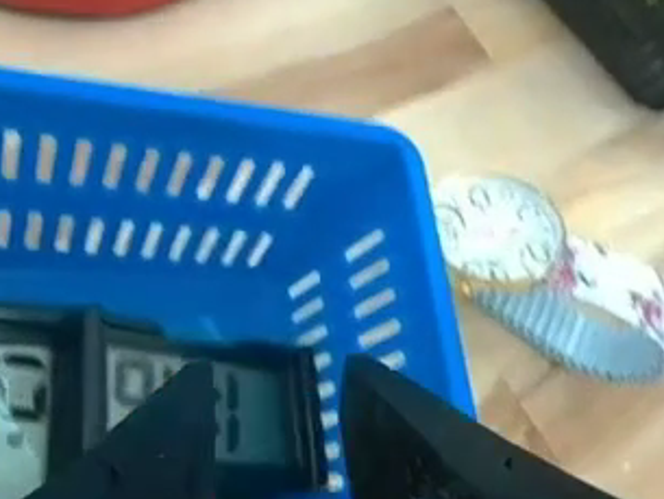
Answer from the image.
Find the distance between the surface at column 554, row 290 and the surface at column 288, row 415.
[A] 2 inches
[B] 12 inches
[C] 6 inches
[D] 3 inches
Answer: [D]
Tell me which of the surface at column 125, row 364 and the surface at column 466, row 197 sits nearer to the lens.
[A] the surface at column 466, row 197
[B] the surface at column 125, row 364
Answer: [B]
How far away does the surface at column 288, row 415 sit from the point where this was shot?
[A] 10 inches
[B] 27 inches
[C] 16 inches
[D] 6 inches
Answer: [D]
Tell me which of the surface at column 551, row 402 and the surface at column 81, row 367 sits nearer to the lens.
[A] the surface at column 551, row 402
[B] the surface at column 81, row 367
Answer: [B]
what depth is the surface at column 477, row 92 at
[A] 5 inches
[B] 11 inches
Answer: [B]
